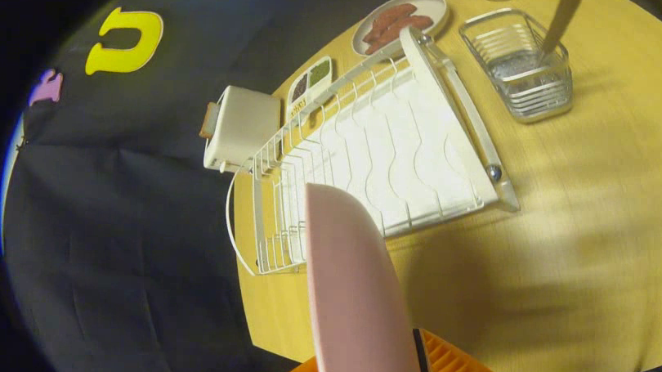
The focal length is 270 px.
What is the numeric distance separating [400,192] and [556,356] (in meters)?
0.277

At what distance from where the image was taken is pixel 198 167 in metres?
1.067

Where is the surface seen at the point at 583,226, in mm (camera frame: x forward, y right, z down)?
(150, 212, 29)

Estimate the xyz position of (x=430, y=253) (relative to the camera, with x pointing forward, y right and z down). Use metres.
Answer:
(0.274, 0.109, 0.086)

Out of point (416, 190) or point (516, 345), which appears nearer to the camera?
point (516, 345)

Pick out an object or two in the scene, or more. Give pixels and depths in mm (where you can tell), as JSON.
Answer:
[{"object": "clear wire basket", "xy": [521, 70]}, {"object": "spoon", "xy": [561, 17]}, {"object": "white dish rack", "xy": [377, 160], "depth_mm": 368}, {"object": "white box", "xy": [240, 127], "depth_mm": 568}, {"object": "pink plate", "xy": [357, 315]}, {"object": "yellow table", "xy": [623, 234], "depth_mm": 116}]

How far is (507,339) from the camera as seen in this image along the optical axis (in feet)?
0.558

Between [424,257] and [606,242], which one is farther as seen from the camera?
[424,257]

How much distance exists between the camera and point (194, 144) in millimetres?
943

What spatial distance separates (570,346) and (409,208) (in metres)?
0.248

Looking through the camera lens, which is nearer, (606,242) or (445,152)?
(606,242)

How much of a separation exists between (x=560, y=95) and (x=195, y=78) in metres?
0.833

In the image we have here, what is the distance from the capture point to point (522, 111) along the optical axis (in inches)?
7.89

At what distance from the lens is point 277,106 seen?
26.75 inches

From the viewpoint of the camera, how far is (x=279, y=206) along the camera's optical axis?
1.814ft

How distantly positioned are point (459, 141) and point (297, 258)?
1.253ft

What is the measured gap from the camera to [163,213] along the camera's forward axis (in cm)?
90.9

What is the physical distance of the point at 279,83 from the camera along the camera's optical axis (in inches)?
30.07
